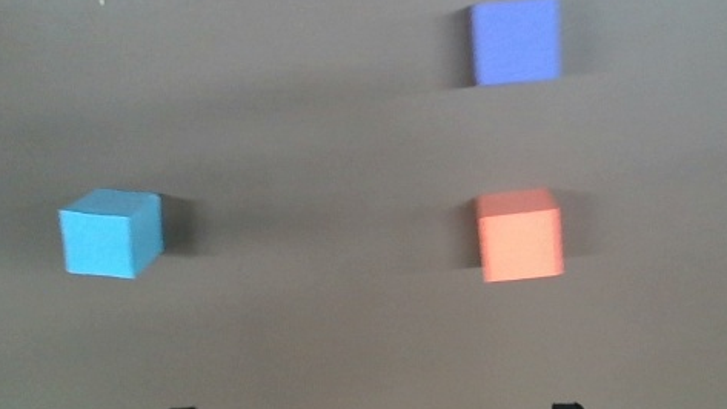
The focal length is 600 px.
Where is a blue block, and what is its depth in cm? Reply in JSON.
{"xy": [112, 234], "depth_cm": 50.6}
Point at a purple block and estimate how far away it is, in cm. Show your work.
Position in the image: (515, 40)
Opposite edges: (471, 45), (560, 37)
Apparent span = √((560 - 471)² + (45 - 37)²) = 89 px
True span ≈ 6.6 cm
Depth = focal length · true span / apparent span = 600 · 6.6 / 89 = 44.5 cm
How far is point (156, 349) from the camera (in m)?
0.62
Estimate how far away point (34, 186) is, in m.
0.56
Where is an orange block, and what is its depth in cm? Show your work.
Position in the image: (518, 234)
Opposite edges: (515, 190), (524, 279)
Apparent span = √((524 - 515)² + (279 - 190)²) = 89 px
True span ≈ 8.0 cm
Depth = focal length · true span / apparent span = 600 · 8.0 / 89 = 53.9 cm
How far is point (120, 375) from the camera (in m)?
0.63
